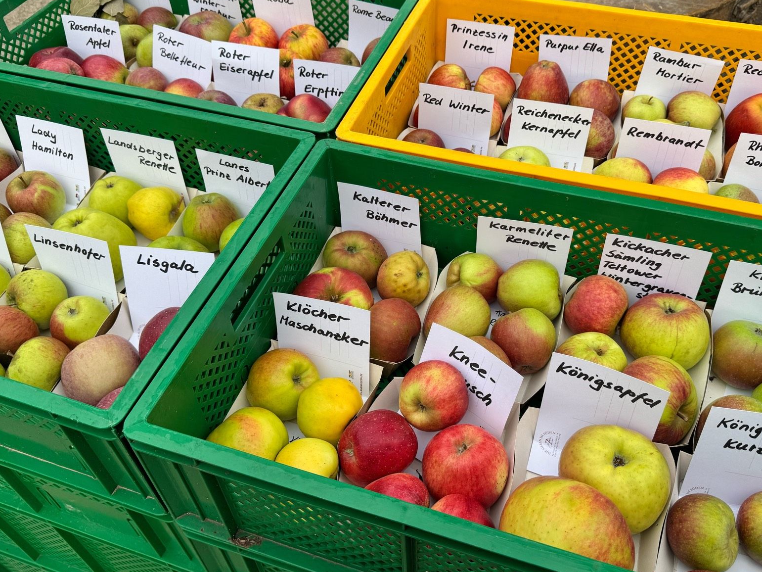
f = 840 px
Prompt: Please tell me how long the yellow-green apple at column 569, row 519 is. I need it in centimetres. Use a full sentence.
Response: Based on the photo, the length of the yellow-green apple at column 569, row 519 is estimated at 9.1 cm.

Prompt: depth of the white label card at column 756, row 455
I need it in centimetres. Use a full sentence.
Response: The distance from the camera to the white label card at column 756, row 455 is 63.2 cm.

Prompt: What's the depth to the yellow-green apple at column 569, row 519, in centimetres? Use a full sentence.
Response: The camera sees the yellow-green apple at column 569, row 519 at a depth of 57.7 cm.

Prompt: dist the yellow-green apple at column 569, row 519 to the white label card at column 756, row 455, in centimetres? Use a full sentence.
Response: Between the yellow-green apple at column 569, row 519 and the white label card at column 756, row 455, the distance is 16.4 cm.

